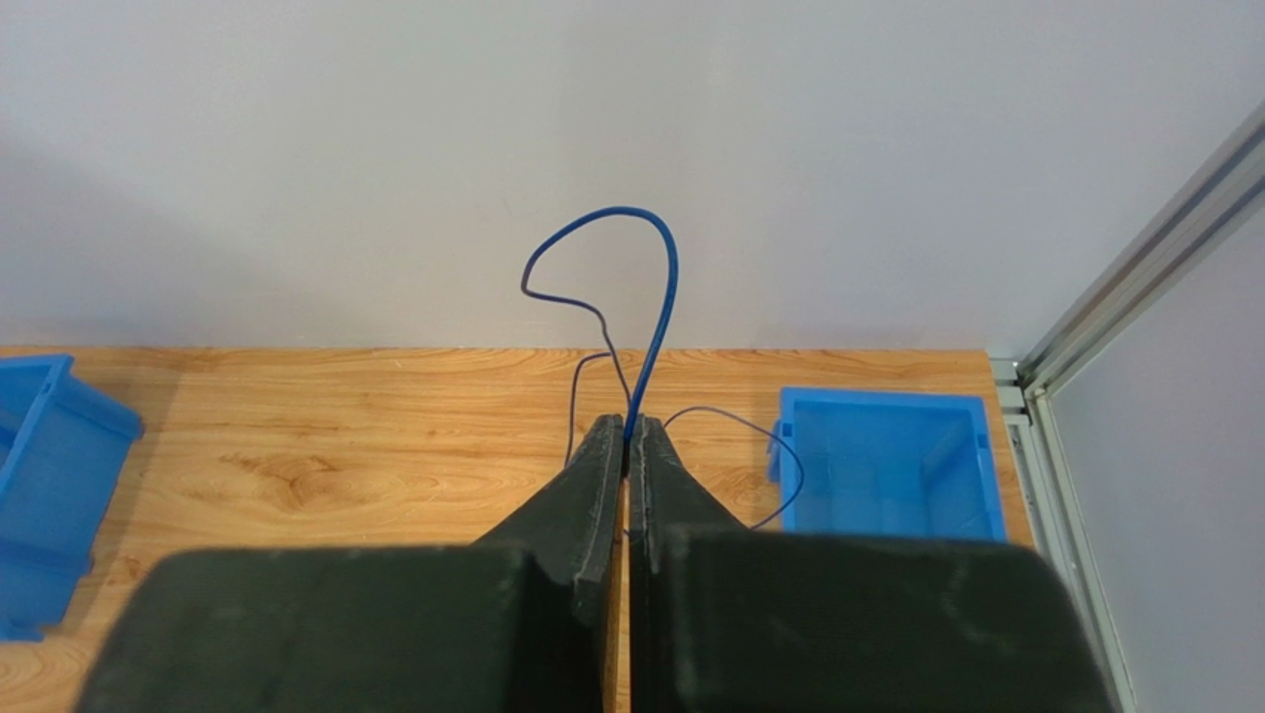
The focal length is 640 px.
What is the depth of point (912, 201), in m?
0.460
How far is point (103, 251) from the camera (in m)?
0.570
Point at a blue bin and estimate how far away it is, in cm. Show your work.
Pixel: (67, 430)
Edges: (70, 357), (70, 597)
Apparent size = 597 - 357 = 240 px
True size ≈ 22.2 cm
Depth = focal length × true size / apparent size = 640 × 22.2 / 240 = 59.2 cm
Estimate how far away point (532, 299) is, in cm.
59.9
